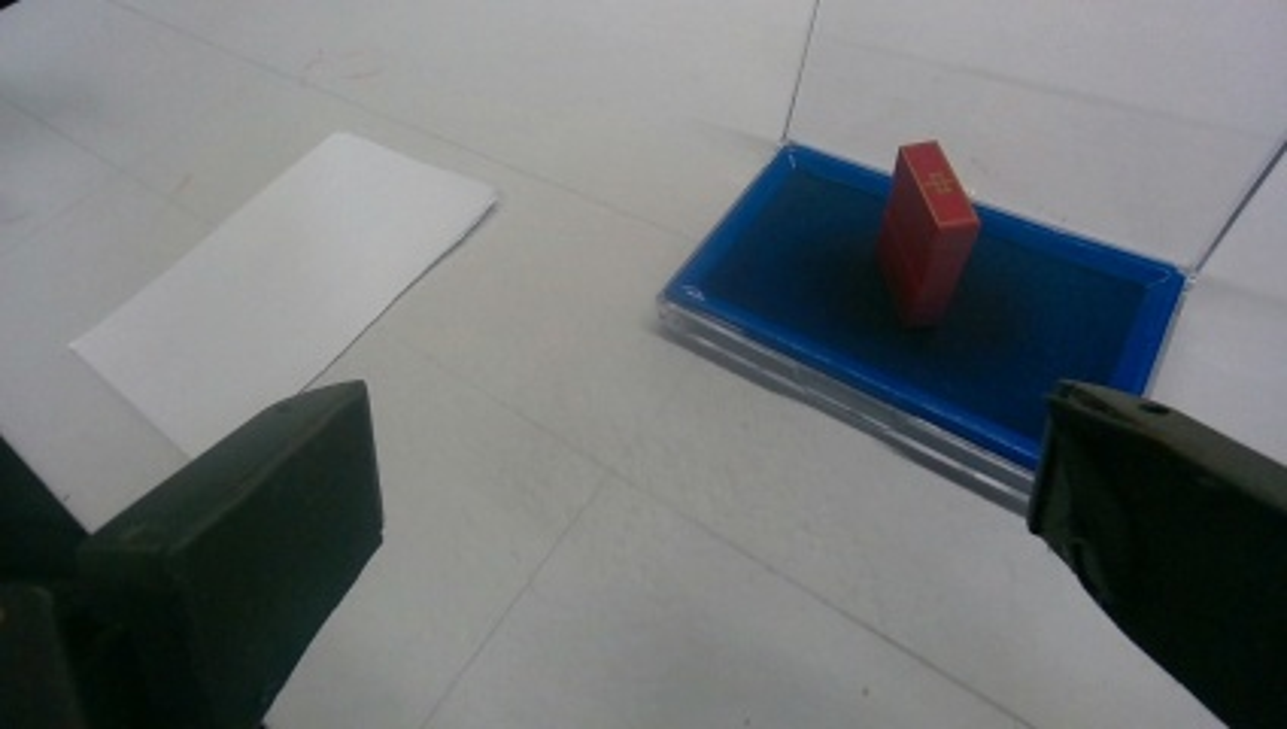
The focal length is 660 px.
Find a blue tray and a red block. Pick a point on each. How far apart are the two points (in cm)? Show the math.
Blue tray: pixel (790, 253), depth ≈ 22.0 cm
Red block: pixel (927, 232), depth ≈ 17.1 cm
Gap in the image plane ≈ 2.5 cm
Depth gap = 22.0 − 17.1 = 4.9 cm
Distance = √(gap in the image plane² + depth gap²) = √(2.5² + 4.9²) = 5.5 cm
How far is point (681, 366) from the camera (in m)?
0.218
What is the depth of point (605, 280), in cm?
24.3
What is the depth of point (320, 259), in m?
0.268
